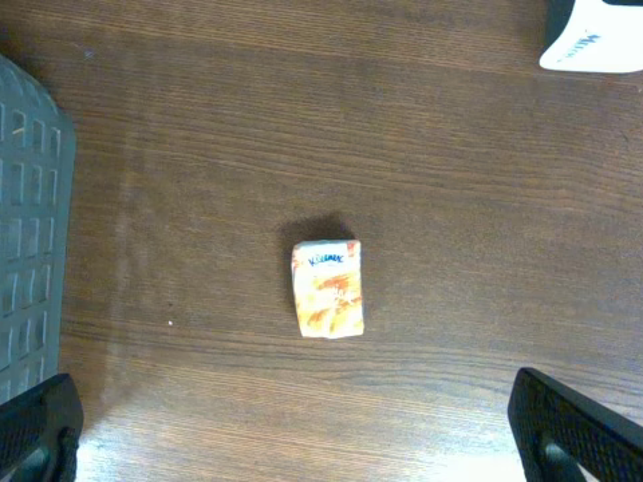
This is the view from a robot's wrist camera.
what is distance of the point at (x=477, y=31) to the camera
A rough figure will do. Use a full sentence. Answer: The point at (x=477, y=31) sits 14 inches from the camera.
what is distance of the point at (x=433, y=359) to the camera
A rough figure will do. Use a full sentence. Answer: The point at (x=433, y=359) sits 15 inches from the camera.
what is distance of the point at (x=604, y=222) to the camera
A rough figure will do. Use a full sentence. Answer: The point at (x=604, y=222) sits 15 inches from the camera.
